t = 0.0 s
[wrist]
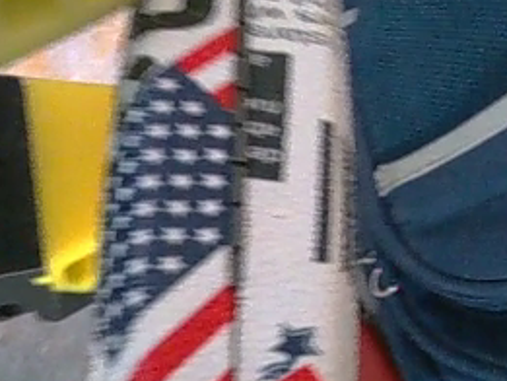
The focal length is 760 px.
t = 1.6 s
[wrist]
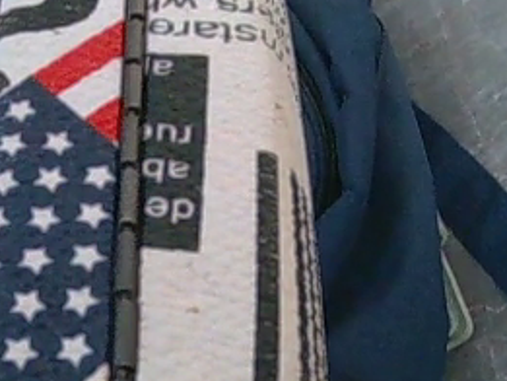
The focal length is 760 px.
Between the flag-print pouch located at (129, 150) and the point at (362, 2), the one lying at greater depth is the point at (362, 2).
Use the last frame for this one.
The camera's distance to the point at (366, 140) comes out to 288mm.
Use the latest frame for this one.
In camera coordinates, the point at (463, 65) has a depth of 348mm.
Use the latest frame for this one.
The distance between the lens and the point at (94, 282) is 66mm.
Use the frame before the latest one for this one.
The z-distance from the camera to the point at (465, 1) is 275mm.
